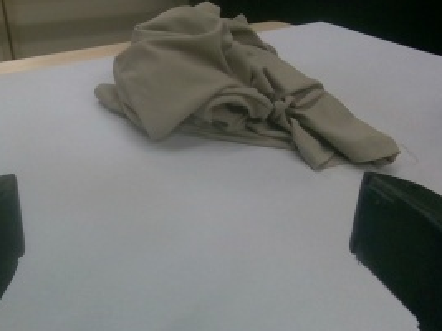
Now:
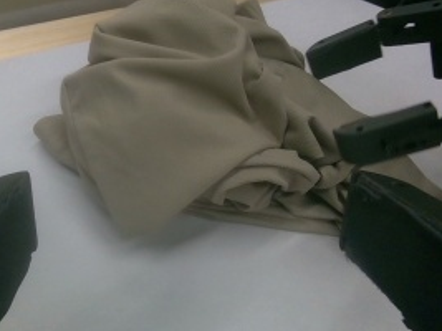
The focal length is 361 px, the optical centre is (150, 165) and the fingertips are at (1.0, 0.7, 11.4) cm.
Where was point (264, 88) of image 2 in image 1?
[234, 53]
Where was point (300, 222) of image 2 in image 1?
[264, 140]
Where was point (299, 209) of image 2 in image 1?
[263, 130]
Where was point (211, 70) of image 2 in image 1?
[201, 41]
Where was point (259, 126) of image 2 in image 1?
[235, 78]
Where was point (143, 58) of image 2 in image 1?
[163, 37]
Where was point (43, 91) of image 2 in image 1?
[97, 78]
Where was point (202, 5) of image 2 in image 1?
[199, 9]
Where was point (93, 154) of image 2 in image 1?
[132, 91]
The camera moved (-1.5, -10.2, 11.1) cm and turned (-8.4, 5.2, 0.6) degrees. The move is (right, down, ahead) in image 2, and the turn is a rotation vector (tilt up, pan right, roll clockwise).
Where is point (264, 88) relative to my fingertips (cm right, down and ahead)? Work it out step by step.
In image 1: (234, 53)
Lens distortion: small
Corrected for the turn = (234, 53) rotated by (8.4, -5.2, -0.6) degrees = (202, -6)
Disparity in y = -6 - 88 = -94 px
Pixels from centre = -6 - 165 = -171 px
Depth = (focal length * move down - pixels from centre * move ahead) / disparity = (361 * (-10.2) - (-171) * 11.1) / (-94) = (-3682.2 - (-1898.1)) / (-94) = -1784.1 / (-94) = 19.0 cm
Right of the camera = (x - centre x) * depth / focal length = (264 - 150) * 19.0 / 361 = 6.0 cm
Down from the camera = (y - centre y) * depth / focal length = (88 - 165) * 19.0 / 361 = -4.1 cm
Offset = (right, down, depth) - fingertips = (6.0, -4.1, 19.0) - (1.0, 0.7, 11.4) = (5.0, -4.8, 7.6) cm
Is that point where the fingertips would close? no
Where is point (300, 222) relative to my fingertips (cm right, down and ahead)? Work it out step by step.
In image 1: (264, 140)
Lens distortion: small
Corrected for the turn = (264, 140) rotated by (8.4, -5.2, -0.6) degrees = (230, 86)
Disparity in y = 86 - 222 = -136 px
Pixels from centre = 86 - 165 = -79 px
Depth = (focal length * move down - pixels from centre * move ahead) / disparity = (361 * (-10.2) - (-79) * 11.1) / (-136) = (-3682.2 - (-876.9)) / (-136) = -2805.3 / (-136) = 20.6 cm
Right of the camera = (x - centre x) * depth / focal length = (300 - 150) * 20.6 / 361 = 8.6 cm
Down from the camera = (y - centre y) * depth / focal length = (222 - 165) * 20.6 / 361 = 3.3 cm
Offset = (right, down, depth) - fingertips = (8.6, 3.3, 20.6) - (1.0, 0.7, 11.4) = (7.6, 2.6, 9.2) cm
Is that point where the fingertips would close? no
